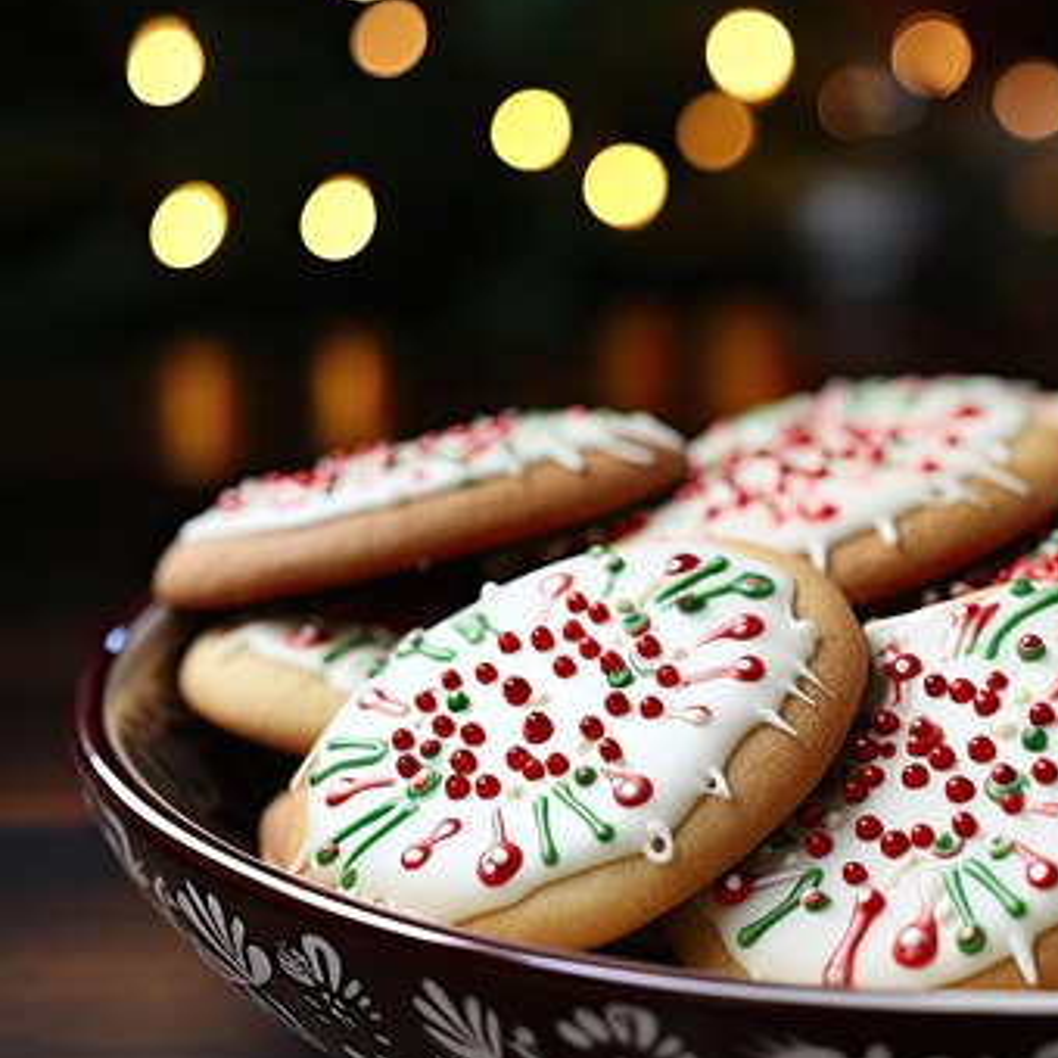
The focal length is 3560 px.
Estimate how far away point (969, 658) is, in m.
0.427
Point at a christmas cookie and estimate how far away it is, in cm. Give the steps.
Location: (583, 745)
Edges: (284, 863), (857, 627)
Span in the image = √((857 - 284)² + (863 - 627)²) = 620 px
Real span ≈ 7.3 cm
Depth = focal length · real span / span in the image = 3560 · 7.3 / 620 = 41.9 cm
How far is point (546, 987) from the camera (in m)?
0.380
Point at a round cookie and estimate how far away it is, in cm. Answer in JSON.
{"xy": [997, 807], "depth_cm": 40.7}
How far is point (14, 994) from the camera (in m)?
0.478
